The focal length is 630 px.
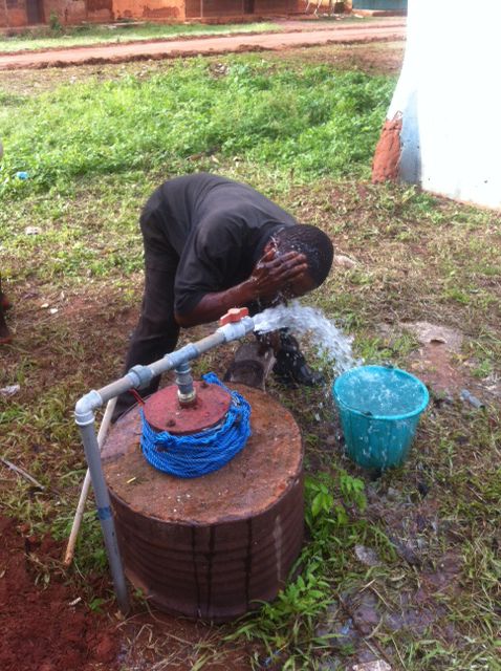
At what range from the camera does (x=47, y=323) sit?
4453mm

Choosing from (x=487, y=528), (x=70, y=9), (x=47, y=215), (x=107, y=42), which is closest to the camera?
(x=487, y=528)

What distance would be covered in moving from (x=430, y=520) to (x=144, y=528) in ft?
4.40

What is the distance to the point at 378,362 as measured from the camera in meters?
3.83

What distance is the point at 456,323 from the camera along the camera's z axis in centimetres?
430

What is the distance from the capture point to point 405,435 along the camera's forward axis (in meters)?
2.87

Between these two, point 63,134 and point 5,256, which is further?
point 63,134

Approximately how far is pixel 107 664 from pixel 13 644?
35cm

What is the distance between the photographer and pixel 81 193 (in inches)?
263

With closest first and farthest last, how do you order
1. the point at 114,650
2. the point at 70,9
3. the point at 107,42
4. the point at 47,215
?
the point at 114,650, the point at 47,215, the point at 107,42, the point at 70,9

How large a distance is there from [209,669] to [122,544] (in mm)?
542

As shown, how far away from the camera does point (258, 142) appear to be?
7633 millimetres

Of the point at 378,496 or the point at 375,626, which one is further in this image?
the point at 378,496

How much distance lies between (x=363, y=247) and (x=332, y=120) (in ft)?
10.9

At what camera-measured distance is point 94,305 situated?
15.3 feet

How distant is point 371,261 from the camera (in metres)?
5.13

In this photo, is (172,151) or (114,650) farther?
(172,151)

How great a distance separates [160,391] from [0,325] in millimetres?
2187

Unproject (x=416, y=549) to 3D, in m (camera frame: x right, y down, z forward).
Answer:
(0.71, 0.91, 2.67)

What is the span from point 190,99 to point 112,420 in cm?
713

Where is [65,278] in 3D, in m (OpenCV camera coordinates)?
(-1.49, -0.46, 5.07)

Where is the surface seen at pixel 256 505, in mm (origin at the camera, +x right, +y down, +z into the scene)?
(20, 583, 2150)

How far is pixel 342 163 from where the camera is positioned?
22.4 ft
